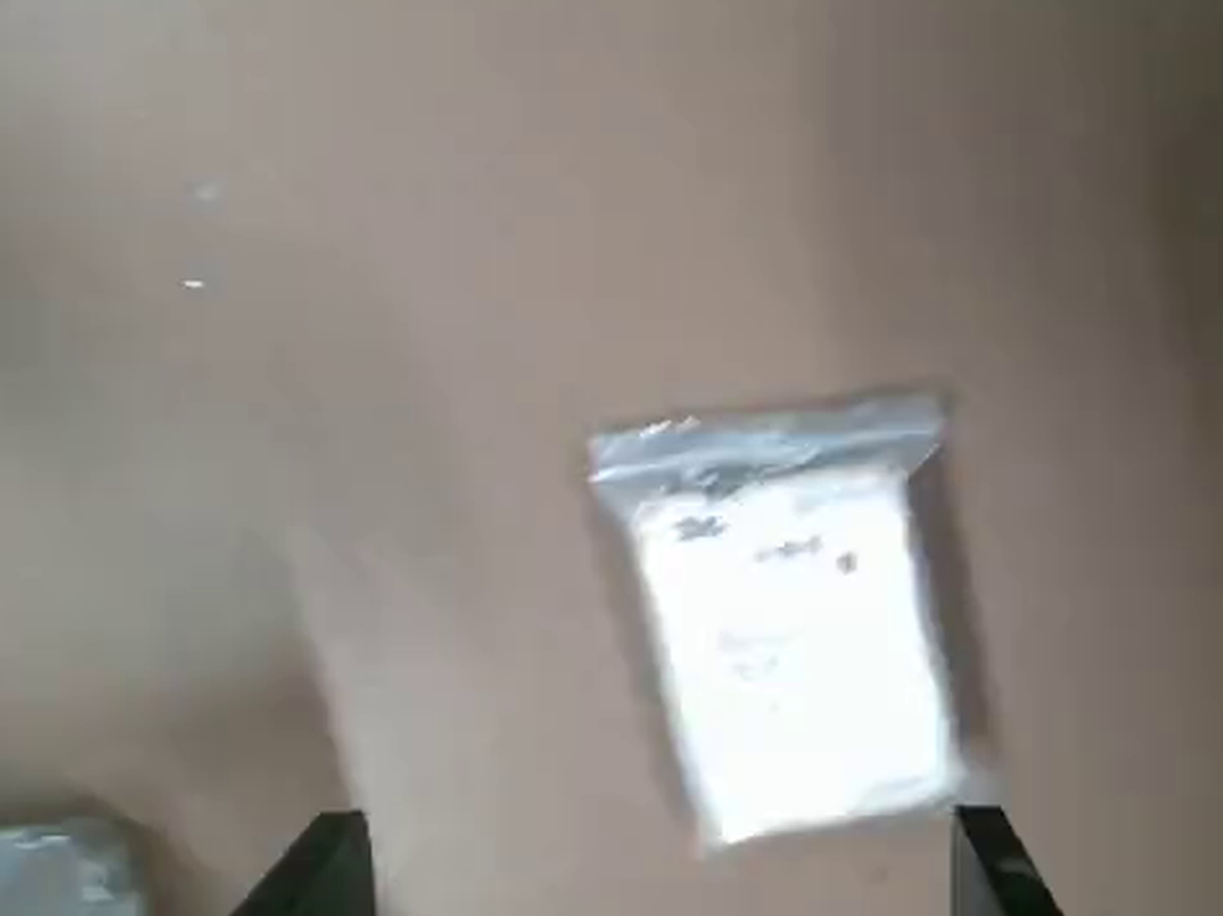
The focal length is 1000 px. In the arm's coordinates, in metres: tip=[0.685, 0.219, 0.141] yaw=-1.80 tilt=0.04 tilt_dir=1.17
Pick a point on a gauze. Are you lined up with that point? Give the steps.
Gauze: pixel (798, 610)
Spot straight below the gripper: (713, 614)
Error right in the image ≈ 0.024 m
Error up in the image ≈ 0.002 m
Image right, in the arm's axes = (cos(yaw), sin(yaw)) = (cos(-1.80), sin(-1.80)) = (-0.227, -0.974)
Image up, in the arm's axes = (-sin(yaw), cos(yaw)) = (0.974, -0.227)
Move = error right × image right + error up × image up = 0.024 × (-0.227, -0.974) + 0.002 × (0.974, -0.227) = (-0.004, -0.024) m
Target = tip + move = (0.685, 0.219) + (-0.004, -0.024) = (0.681, 0.195) m
Distance to move = √((-0.004)² + (-0.024)²) = 0.024 m
Lined up (within 0.02 m)? 0.024 ≥ 0.02, so no
